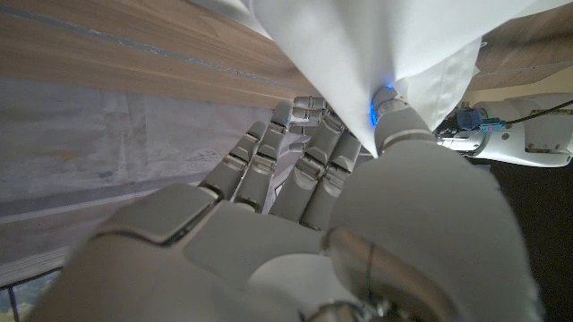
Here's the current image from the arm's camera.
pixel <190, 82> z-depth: 37.1 centimetres.
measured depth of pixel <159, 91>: 42.5 centimetres.
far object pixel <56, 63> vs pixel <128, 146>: Pixel <128, 146>.
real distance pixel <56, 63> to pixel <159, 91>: 16.8 centimetres.
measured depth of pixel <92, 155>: 37.6 centimetres.
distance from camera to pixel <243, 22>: 18.4 centimetres.
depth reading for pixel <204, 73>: 32.7 centimetres.
